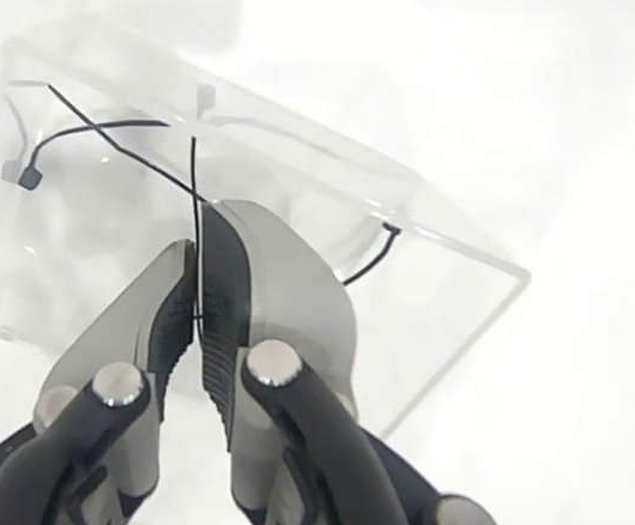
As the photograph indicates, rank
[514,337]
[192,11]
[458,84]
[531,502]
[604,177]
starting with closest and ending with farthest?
1. [192,11]
2. [458,84]
3. [604,177]
4. [514,337]
5. [531,502]

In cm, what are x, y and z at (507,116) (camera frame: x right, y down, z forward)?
(4.0, -3.3, 13.2)

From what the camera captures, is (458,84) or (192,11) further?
(458,84)

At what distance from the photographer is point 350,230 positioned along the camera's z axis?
0.140 metres

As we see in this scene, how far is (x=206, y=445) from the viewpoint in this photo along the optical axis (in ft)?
0.563

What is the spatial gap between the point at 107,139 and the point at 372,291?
80 mm

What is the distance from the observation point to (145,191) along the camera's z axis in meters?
0.122

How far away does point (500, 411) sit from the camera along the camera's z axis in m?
0.186

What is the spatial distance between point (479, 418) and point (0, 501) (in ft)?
0.501

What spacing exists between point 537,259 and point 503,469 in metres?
0.083

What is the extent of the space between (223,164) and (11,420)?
107 millimetres

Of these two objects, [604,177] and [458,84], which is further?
[604,177]

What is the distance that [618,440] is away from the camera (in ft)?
0.660

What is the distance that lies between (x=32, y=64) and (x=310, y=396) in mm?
88

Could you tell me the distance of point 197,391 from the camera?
0.520 feet

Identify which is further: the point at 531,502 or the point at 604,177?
the point at 531,502

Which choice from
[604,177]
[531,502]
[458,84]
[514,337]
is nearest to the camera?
[458,84]

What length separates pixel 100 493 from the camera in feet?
0.243

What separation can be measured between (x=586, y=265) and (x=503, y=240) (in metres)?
0.025

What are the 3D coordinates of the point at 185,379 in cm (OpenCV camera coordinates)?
(-4.1, 3.4, 15.5)

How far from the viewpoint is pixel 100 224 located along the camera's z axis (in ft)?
0.408

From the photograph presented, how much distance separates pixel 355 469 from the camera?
0.251 ft

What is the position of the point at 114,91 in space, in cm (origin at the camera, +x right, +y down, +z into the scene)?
(-4.5, -3.8, 10.8)
